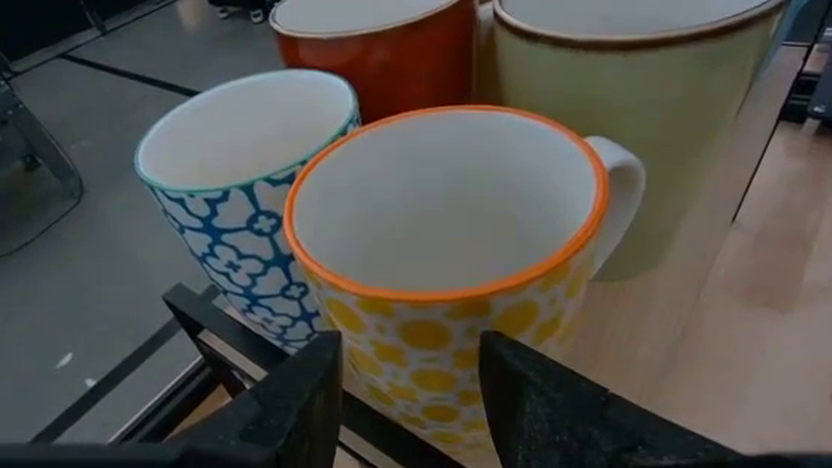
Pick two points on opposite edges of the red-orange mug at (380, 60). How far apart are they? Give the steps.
True size ≈ 8.1 cm
Opposite edges: (282, 60), (472, 60)
Size in the image = 472 - 282 = 190 px
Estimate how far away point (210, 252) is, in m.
0.168
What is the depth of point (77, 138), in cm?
282.5
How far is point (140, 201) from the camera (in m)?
2.231
